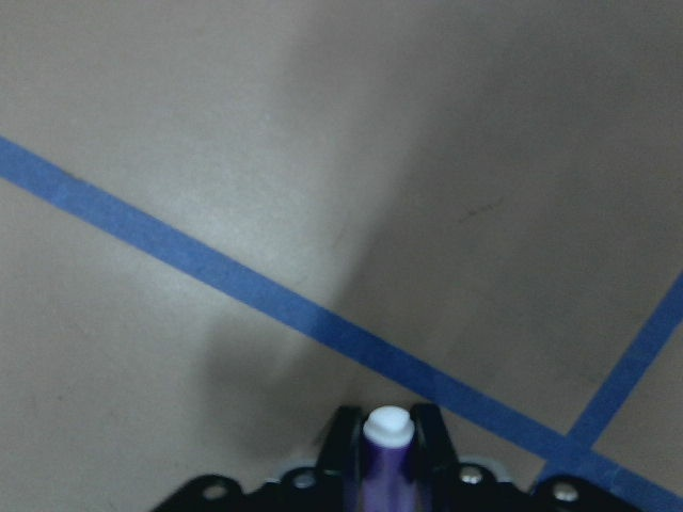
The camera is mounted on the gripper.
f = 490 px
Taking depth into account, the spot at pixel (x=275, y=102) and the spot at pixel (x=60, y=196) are 63 mm apart.
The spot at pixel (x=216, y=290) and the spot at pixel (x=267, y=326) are 18 mm apart.
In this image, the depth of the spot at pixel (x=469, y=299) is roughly 146 mm.
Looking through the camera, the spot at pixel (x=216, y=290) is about 141 mm away.
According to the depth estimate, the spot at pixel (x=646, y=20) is 131 mm from the camera.
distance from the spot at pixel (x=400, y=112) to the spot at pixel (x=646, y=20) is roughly 70 mm
